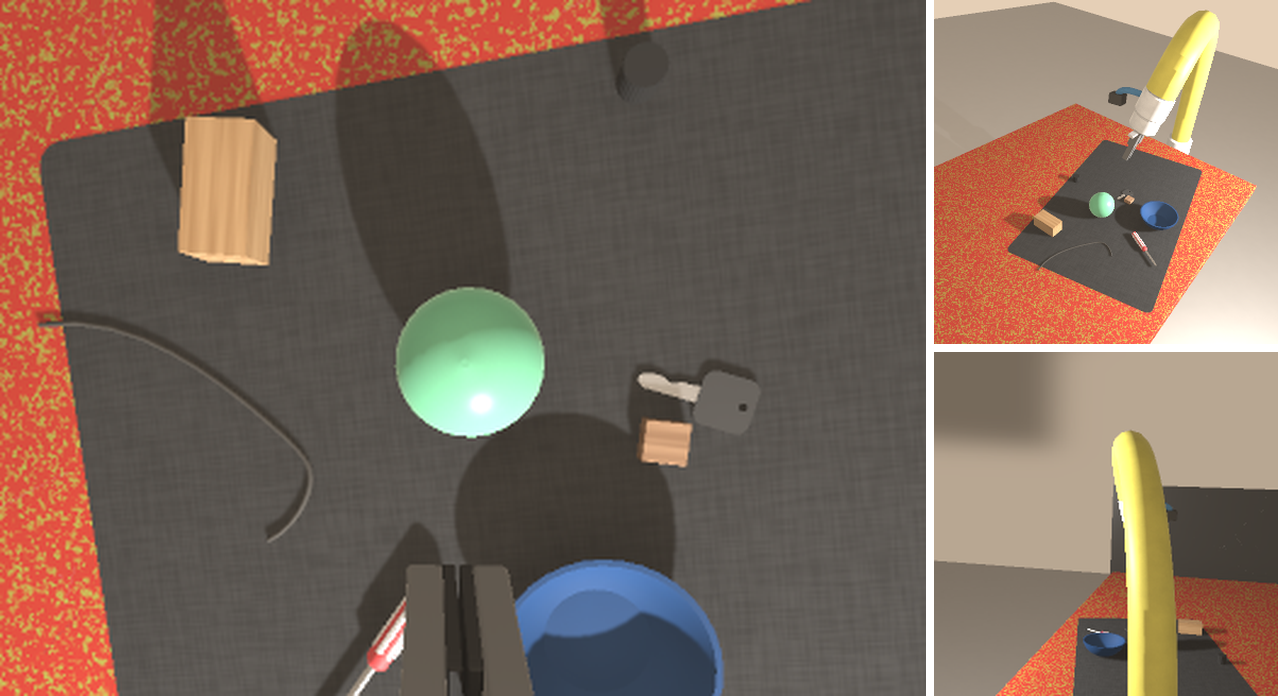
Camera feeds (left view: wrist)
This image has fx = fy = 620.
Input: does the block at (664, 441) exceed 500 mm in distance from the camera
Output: Nope.
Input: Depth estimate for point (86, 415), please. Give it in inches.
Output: Approximately 13.2 in.
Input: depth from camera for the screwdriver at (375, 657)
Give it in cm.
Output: Approximately 30.9 cm.
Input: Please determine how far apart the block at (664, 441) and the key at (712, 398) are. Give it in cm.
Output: Approximately 3.3 cm.
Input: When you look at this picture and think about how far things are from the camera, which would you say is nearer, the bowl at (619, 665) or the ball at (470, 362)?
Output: The ball.
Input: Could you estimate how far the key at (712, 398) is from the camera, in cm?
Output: Approximately 31.2 cm.
